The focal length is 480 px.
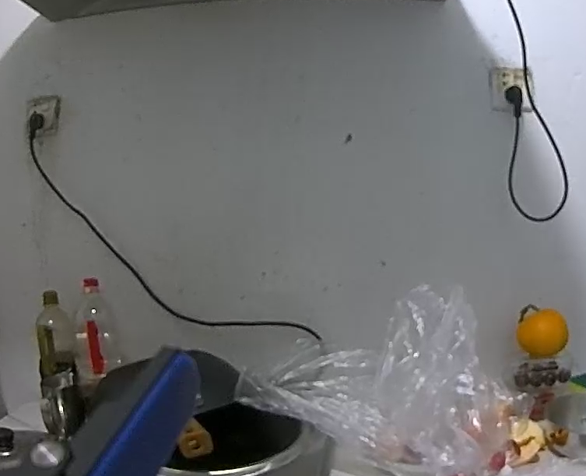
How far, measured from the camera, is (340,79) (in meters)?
0.888

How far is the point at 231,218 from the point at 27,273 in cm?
50.6

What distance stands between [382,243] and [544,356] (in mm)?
371

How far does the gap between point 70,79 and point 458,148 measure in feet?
2.779

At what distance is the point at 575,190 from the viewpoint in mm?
850

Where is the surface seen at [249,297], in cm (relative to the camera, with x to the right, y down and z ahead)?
(-8.6, 11.5, 91.7)

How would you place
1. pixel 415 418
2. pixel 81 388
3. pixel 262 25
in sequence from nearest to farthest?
pixel 415 418
pixel 81 388
pixel 262 25

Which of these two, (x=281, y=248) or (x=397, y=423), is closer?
(x=397, y=423)

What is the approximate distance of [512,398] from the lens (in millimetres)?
719

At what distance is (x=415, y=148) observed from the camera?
34.61 inches

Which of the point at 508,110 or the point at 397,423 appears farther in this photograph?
the point at 508,110

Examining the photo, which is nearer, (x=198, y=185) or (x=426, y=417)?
(x=426, y=417)

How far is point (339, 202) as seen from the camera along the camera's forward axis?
2.938 feet

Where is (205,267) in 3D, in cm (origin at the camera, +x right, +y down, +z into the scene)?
(-17.2, 5.7, 92.3)

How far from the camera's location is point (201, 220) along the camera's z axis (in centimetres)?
92.0

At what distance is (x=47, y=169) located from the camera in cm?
95.1

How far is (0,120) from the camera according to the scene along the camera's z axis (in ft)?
3.155

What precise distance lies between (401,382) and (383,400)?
0.034 meters

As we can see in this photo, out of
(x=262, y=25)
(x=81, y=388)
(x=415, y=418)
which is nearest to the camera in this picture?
(x=415, y=418)

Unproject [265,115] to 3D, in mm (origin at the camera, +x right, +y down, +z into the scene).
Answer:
(-57, -234, 903)

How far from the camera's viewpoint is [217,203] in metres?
0.917

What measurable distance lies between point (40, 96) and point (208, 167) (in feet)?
1.514

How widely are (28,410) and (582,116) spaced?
53.59 inches
